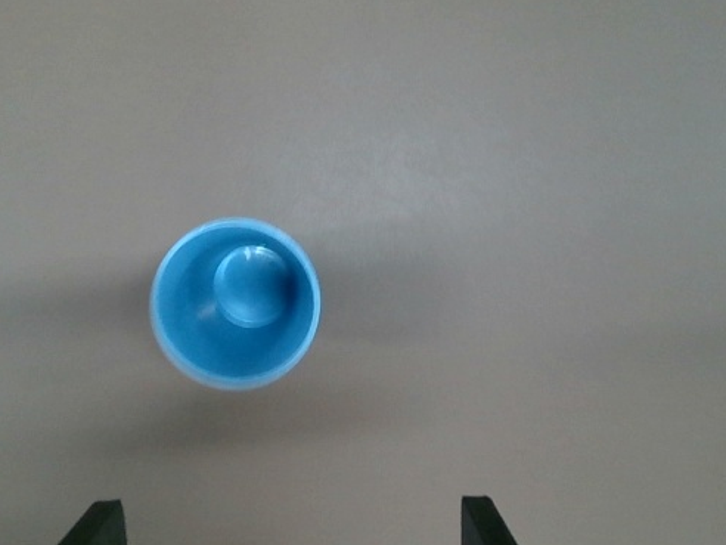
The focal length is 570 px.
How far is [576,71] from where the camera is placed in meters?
0.39

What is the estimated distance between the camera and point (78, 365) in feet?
1.22

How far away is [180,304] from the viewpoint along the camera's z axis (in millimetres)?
318

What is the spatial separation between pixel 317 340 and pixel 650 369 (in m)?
0.24

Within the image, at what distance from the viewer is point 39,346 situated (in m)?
0.37

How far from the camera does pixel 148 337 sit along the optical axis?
0.37 m

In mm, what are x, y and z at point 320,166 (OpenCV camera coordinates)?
(-28, -69, 378)

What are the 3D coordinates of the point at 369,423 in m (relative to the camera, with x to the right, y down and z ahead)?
(0.004, 0.105, 0.393)

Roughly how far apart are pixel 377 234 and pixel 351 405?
0.12 metres

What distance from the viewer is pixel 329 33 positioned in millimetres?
373

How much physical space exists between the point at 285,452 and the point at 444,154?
0.754ft

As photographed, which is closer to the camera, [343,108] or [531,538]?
[343,108]

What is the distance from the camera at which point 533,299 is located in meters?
0.40

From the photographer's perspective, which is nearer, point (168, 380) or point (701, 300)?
point (168, 380)

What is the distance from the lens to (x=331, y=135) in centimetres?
37.8

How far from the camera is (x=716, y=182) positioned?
1.332 feet

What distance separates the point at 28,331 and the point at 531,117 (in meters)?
0.36

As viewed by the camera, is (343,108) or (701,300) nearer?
(343,108)

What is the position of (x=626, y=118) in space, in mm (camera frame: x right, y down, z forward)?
(176, -103, 397)

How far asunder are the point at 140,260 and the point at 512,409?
0.28m

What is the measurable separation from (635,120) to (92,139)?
1.179 feet
